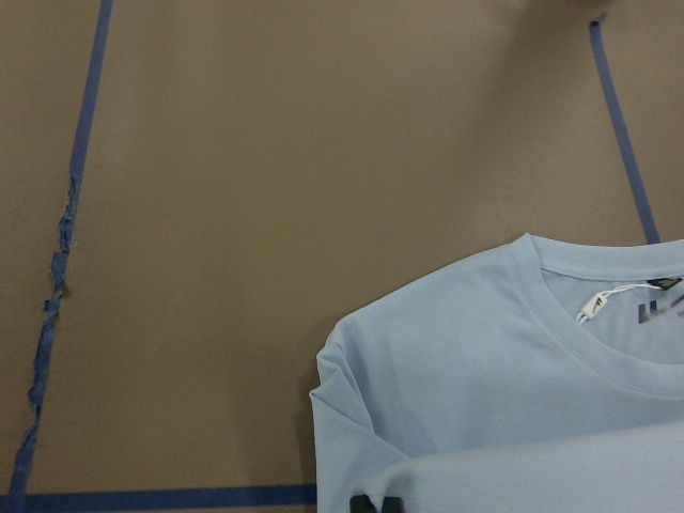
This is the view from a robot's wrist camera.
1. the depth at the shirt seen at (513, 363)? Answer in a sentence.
The depth of the shirt seen at (513, 363) is 10.7 inches.
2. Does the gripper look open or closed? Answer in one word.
Closed
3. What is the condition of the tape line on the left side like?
Torn and ragged in places
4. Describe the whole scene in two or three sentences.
A light blue shirt lies partly in view at the lower right, on a plain brown surface. Lines of blue tape run along the left, bottom and upper right of the surface. Dark gripper tips show at the bottom edge, close to the fabric.
